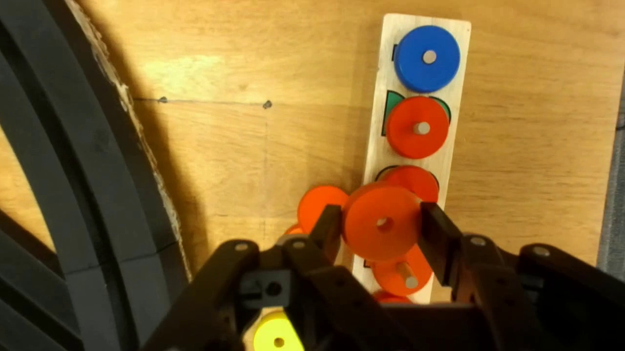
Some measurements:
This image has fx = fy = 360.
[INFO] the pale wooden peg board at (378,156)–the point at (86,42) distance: 7 inches.
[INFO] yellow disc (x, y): (279,336)
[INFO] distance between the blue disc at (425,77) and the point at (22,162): 9 inches.
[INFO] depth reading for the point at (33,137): 8 inches.
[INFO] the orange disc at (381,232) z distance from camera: 6 inches.
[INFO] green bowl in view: N.
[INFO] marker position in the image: Not in this picture.
